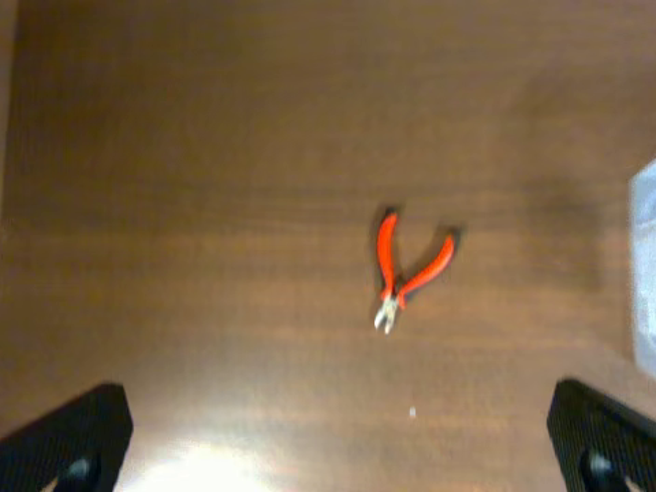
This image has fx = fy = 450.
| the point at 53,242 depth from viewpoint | 20.2 in |
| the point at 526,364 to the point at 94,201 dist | 18.6 in |
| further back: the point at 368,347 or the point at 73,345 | The point at 73,345 |
